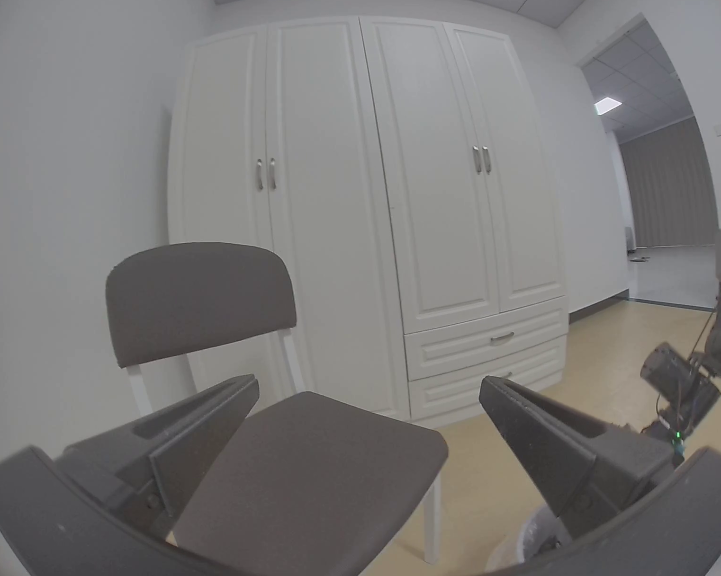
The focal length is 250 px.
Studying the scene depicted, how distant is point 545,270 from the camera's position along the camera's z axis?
2.895ft

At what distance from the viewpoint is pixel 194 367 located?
789 mm

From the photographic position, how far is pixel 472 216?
82.6 centimetres

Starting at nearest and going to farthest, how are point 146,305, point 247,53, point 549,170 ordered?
point 146,305 < point 247,53 < point 549,170

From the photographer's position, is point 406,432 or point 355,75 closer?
point 406,432

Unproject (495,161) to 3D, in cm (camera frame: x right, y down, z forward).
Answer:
(53.7, -49.1, 80.7)

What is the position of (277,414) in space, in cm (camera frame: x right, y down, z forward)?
(-17.0, 26.3, 46.9)

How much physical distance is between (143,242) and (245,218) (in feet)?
1.694

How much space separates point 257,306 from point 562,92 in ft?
8.938

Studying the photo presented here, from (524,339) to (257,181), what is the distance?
1.193 metres

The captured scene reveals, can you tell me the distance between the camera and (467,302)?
2.832 feet

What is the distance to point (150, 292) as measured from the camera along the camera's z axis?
1.138ft

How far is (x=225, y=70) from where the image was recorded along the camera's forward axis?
2.193 ft

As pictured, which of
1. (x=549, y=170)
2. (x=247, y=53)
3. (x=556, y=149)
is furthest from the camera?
(x=556, y=149)

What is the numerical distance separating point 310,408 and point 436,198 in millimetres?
749

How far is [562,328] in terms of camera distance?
920 mm

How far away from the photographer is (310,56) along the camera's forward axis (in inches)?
27.25

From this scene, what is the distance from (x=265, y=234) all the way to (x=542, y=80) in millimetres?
2407

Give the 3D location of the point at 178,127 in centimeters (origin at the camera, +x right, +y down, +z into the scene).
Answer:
(-71.0, -59.4, 68.4)

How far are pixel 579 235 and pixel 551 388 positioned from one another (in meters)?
1.330

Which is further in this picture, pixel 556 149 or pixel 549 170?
pixel 556 149

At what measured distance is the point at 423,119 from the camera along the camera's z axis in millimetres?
764

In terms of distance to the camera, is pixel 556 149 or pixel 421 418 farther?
pixel 556 149
